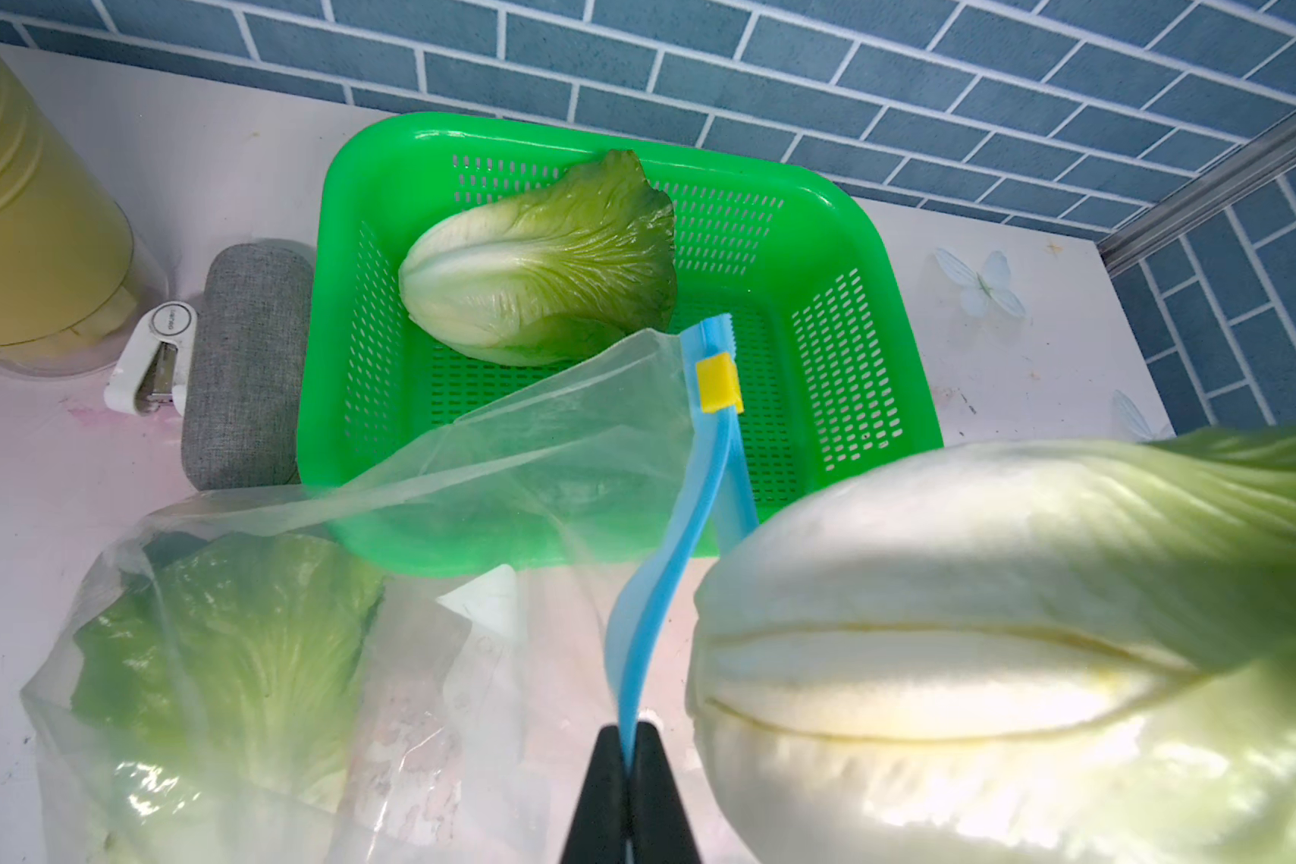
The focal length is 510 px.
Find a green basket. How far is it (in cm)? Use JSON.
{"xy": [823, 214], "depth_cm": 37.5}
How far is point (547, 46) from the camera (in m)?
0.398
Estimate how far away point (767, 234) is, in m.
0.396
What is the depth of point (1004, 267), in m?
0.575
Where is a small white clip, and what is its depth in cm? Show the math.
Pixel: (152, 356)
Endpoints: (122, 352), (191, 363)
Size in pixels = √((191 - 122)² + (363 - 352)²) = 70 px
Actual size ≈ 3.9 cm
Distance = focal length × actual size / size in pixels = 510 × 3.9 / 70 = 28.4 cm
